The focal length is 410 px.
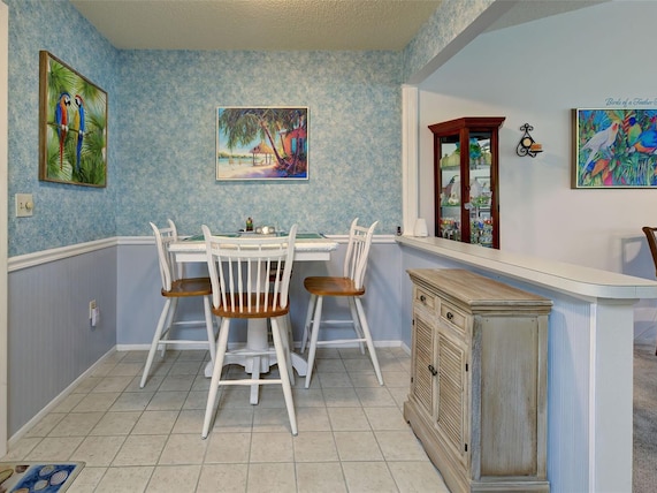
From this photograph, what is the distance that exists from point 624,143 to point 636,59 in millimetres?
706

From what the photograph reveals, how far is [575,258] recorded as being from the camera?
132 inches

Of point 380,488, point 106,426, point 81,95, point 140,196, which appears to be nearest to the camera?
point 380,488

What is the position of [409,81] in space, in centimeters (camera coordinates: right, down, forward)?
(61, -125, 313)

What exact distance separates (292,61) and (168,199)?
1.44m

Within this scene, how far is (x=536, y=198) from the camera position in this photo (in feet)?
10.9

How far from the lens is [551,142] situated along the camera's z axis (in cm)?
331

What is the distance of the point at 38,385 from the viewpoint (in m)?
2.14

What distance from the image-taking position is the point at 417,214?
10.7ft

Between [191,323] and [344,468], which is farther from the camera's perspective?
[191,323]

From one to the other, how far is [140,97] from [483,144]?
2.61m

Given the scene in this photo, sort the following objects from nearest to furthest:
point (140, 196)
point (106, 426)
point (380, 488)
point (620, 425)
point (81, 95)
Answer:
point (620, 425) < point (380, 488) < point (106, 426) < point (81, 95) < point (140, 196)

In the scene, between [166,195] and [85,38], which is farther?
[166,195]

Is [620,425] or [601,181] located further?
[601,181]

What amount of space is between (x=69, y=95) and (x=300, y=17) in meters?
1.48

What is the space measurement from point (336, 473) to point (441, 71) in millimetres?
2925

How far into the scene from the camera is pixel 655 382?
2.58 m

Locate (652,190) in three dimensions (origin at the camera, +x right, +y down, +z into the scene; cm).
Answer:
(266, -46, 335)

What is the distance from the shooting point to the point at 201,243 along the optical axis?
2.32 meters

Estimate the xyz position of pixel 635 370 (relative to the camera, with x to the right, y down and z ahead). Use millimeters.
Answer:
(2111, 850, 2809)

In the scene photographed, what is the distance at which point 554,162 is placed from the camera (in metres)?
3.31

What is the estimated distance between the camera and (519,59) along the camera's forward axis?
10.8 feet

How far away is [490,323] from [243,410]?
144 cm
